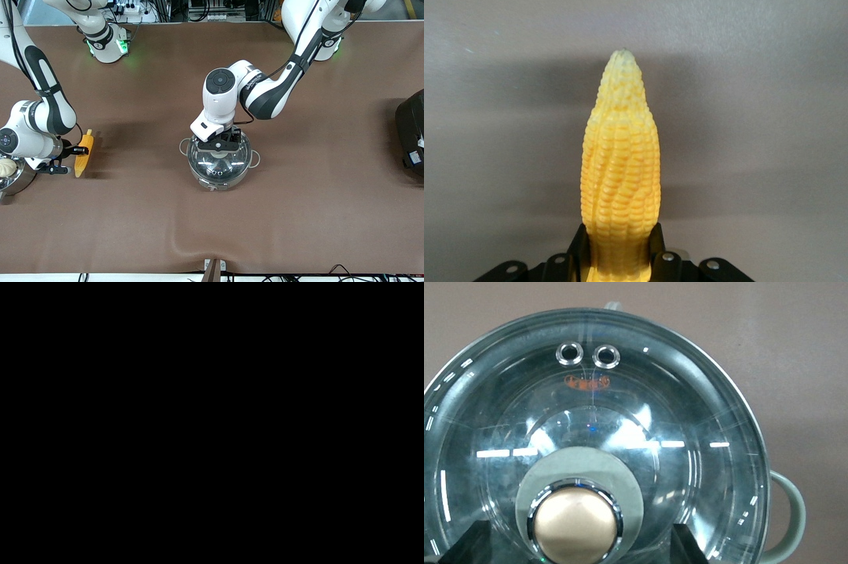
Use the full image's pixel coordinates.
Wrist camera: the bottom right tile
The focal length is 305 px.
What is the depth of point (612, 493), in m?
0.154
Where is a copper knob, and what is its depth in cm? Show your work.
Pixel: (575, 525)
Endpoints: (545, 497), (604, 556)
Span in the image = √((604 - 545)² + (556 - 497)²) = 83 px
Physical span ≈ 3.8 cm
Distance = focal length × physical span / span in the image = 305 × 3.8 / 83 = 14.0 cm
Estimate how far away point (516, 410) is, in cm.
20.4
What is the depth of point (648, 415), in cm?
20.0
